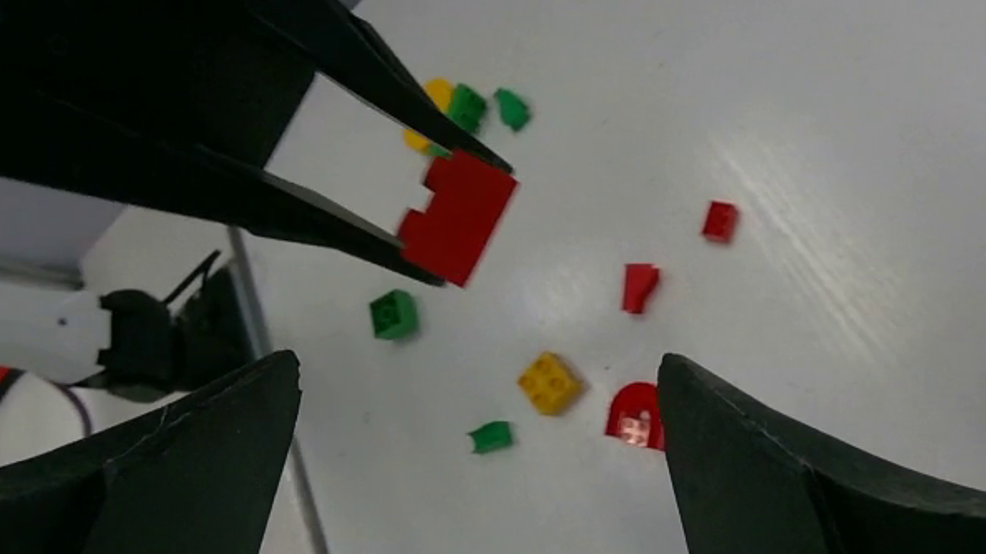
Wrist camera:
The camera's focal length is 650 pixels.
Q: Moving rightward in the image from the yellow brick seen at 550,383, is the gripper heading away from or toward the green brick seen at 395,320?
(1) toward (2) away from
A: (2)
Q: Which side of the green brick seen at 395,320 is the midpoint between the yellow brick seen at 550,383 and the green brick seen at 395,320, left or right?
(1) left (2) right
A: (2)
